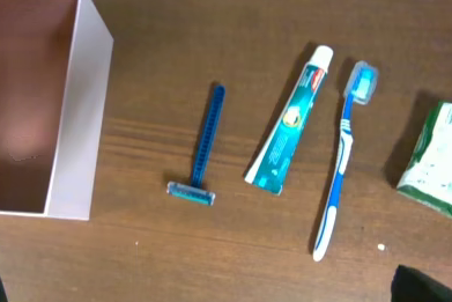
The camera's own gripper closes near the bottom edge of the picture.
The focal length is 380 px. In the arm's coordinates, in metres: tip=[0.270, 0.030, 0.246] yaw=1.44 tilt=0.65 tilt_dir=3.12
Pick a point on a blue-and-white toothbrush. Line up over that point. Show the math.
Blue-and-white toothbrush: pixel (364, 76)
Spot straight below the gripper: (208, 255)
Gap right in the image ~ 0.148 m
Gap up in the image ~ 0.165 m
Image right, in the arm's axes = (cos(yaw), sin(yaw)) = (cos(1.44), sin(1.44)) = (0.130, 0.991)
Image up, in the arm's axes = (-sin(yaw), cos(yaw)) = (-0.991, 0.130)
Move = gap right * image right + gap up * image up = 0.148 * (0.130, 0.991) + 0.165 * (-0.991, 0.130) = (-0.144, 0.168) m
Target = tip + move = (0.270, 0.030) + (-0.144, 0.168) = (0.126, 0.198) m
Distance to move = sqrt((-0.144)**2 + 0.168**2) = 0.221 m
Already lined up (within 0.02 m)? 0.221 >= 0.02, so no
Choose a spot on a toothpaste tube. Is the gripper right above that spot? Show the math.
Toothpaste tube: pixel (266, 174)
Spot straight below the gripper: (208, 255)
Gap right in the image ~ 0.053 m
Gap up in the image ~ 0.074 m
Image right, in the arm's axes = (cos(yaw), sin(yaw)) = (cos(1.44), sin(1.44)) = (0.130, 0.991)
Image up, in the arm's axes = (-sin(yaw), cos(yaw)) = (-0.991, 0.130)
Move = gap right * image right + gap up * image up = 0.053 * (0.130, 0.991) + 0.074 * (-0.991, 0.130) = (-0.066, 0.062) m
Target = tip + move = (0.270, 0.030) + (-0.066, 0.062) = (0.204, 0.092) m
Distance to move = sqrt((-0.066)**2 + 0.062**2) = 0.091 m
Lined up (within 0.02 m)? 0.091 >= 0.02, so no
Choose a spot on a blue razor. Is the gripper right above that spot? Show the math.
Blue razor: pixel (192, 192)
Spot straight below the gripper: (208, 255)
Gap right in the image ~ -0.015 m
Gap up in the image ~ 0.057 m
Image right, in the arm's axes = (cos(yaw), sin(yaw)) = (cos(1.44), sin(1.44)) = (0.130, 0.991)
Image up, in the arm's axes = (-sin(yaw), cos(yaw)) = (-0.991, 0.130)
Move = gap right * image right + gap up * image up = -0.015 * (0.130, 0.991) + 0.057 * (-0.991, 0.130) = (-0.058, -0.007) m
Target = tip + move = (0.270, 0.030) + (-0.058, -0.007) = (0.212, 0.023) m
Distance to move = sqrt((-0.058)**2 + (-0.007)**2) = 0.058 m
Lined up (within 0.02 m)? 0.058 >= 0.02, so no
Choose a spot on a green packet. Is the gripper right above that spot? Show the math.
Green packet: pixel (444, 178)
Spot straight below the gripper: (208, 255)
Gap right in the image ~ 0.197 m
Gap up in the image ~ 0.064 m
Image right, in the arm's axes = (cos(yaw), sin(yaw)) = (cos(1.44), sin(1.44)) = (0.130, 0.991)
Image up, in the arm's axes = (-sin(yaw), cos(yaw)) = (-0.991, 0.130)
Move = gap right * image right + gap up * image up = 0.197 * (0.130, 0.991) + 0.064 * (-0.991, 0.130) = (-0.038, 0.204) m
Target = tip + move = (0.270, 0.030) + (-0.038, 0.204) = (0.232, 0.234) m
Distance to move = sqrt((-0.038)**2 + 0.204**2) = 0.208 m
Lined up (within 0.02 m)? 0.208 >= 0.02, so no
